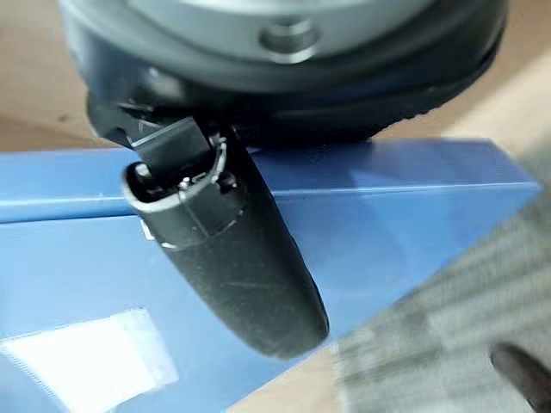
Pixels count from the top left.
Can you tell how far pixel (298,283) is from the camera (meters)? 0.075m
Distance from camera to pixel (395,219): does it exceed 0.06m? yes
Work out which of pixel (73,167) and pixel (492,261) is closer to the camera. pixel (73,167)
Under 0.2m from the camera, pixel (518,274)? no
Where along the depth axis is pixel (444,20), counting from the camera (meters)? 0.042m
